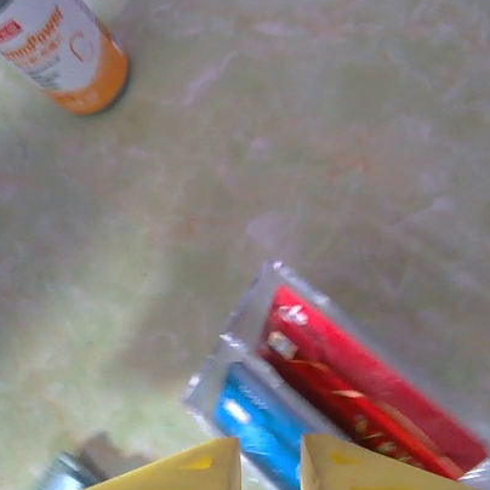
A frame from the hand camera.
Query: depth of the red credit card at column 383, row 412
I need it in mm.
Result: roughly 159 mm
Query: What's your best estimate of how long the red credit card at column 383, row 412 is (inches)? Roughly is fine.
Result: roughly 3 in
